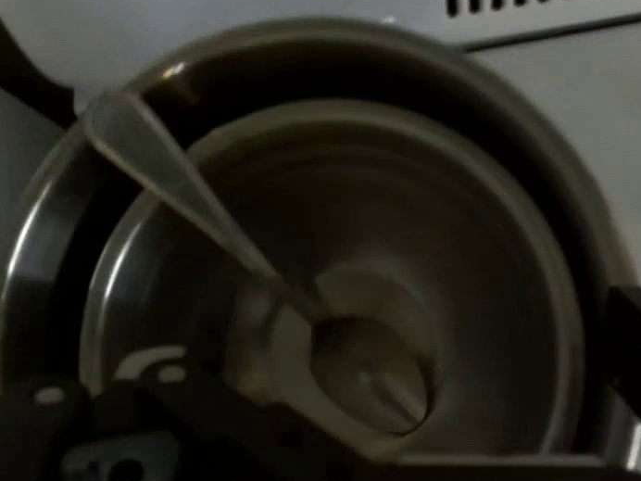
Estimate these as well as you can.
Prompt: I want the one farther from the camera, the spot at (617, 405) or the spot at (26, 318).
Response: The more distant is the spot at (26, 318).

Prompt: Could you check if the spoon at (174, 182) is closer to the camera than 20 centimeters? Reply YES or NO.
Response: NO

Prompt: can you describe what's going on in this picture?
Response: two round metal bowls are nested one inside the other, with a metal spoon resting in the inner one. the shot is quite dim, with a pale surface around the bowls and a slotted white panel at the top. dark gripper parts show along the bottom edge.

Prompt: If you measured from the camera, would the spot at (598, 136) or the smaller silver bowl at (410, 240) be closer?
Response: Pretty sure it's the smaller silver bowl at (410, 240).

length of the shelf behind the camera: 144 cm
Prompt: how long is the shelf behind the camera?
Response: 144 cm

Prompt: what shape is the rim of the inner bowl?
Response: round, like a circle

